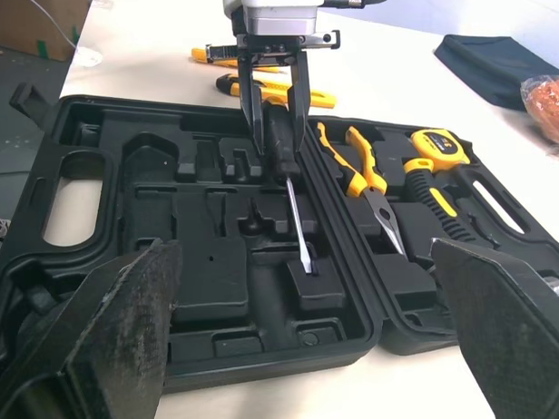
Roughly how far is the spot at (327, 247) from the spot at (554, 114) in the actual scene, in cm? About 45.5 cm.
Given the spot at (143, 306) and the spot at (327, 247), return the one closer to the camera. I'd say the spot at (143, 306).
how far apart the spot at (33, 252) and the spot at (143, 306)
Answer in cm. Somewhere around 14.2 cm.
How much distance separates the camera from the spot at (24, 339), in cm? That's 16.6 cm.
